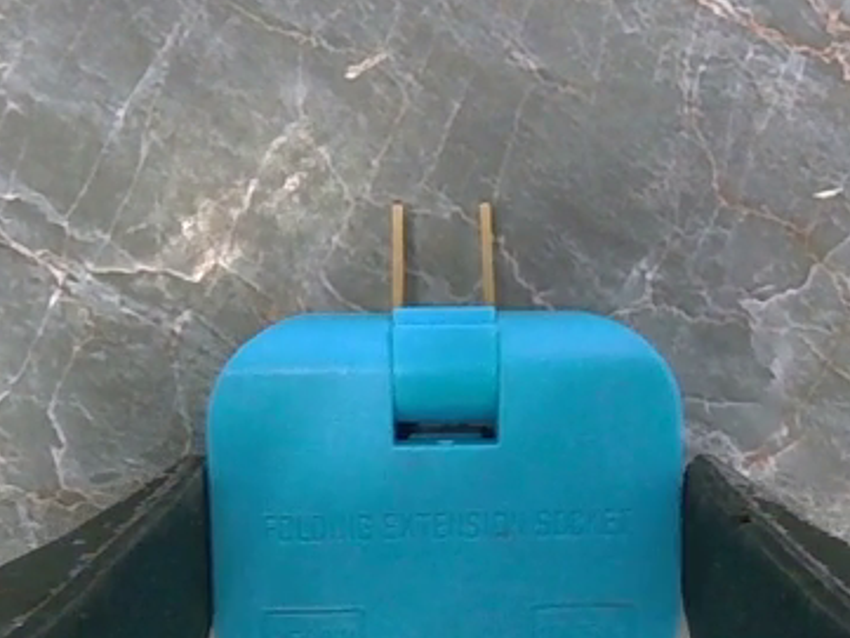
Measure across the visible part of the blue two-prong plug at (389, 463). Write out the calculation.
True span ≈ 6.4 cm
Edge pixels: (208, 463), (684, 463)
Span in the image = 684 - 208 = 476 px
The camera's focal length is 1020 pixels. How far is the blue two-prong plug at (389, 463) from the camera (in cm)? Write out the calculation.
Distance from the camera = focal length × true span / span in the image = 1020 × 6.4 / 476 = 13.7 cm
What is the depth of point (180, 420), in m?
0.153
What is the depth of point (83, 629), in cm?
9.4
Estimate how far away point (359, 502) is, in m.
0.136
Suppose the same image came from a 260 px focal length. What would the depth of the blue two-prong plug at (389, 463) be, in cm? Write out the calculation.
Distance from the camera = focal length × true span / span in the image = 260 × 6.4 / 476 = 3.5 cm
